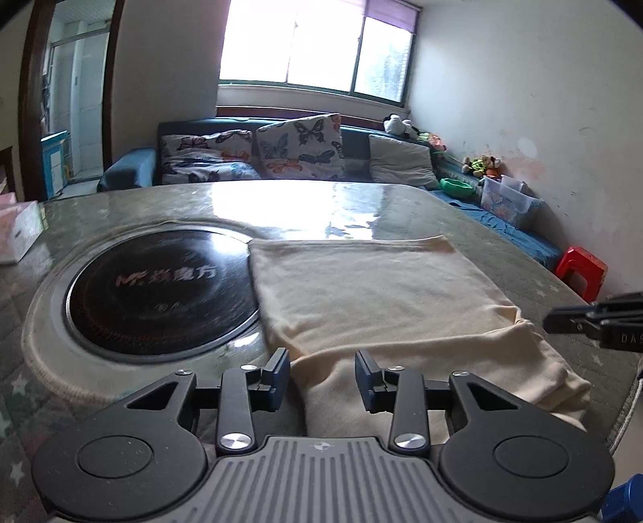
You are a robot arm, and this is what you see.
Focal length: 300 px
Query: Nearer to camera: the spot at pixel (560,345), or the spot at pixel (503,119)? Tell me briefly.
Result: That would be the spot at pixel (560,345).
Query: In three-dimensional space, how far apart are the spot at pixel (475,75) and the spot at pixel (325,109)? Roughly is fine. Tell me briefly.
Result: That's roughly 5 ft.
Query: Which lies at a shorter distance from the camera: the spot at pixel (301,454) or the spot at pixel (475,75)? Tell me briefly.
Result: The spot at pixel (301,454), it seems.
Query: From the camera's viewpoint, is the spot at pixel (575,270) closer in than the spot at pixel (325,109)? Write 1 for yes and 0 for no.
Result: 1
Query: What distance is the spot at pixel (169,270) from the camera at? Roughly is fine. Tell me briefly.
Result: About 1 ft.
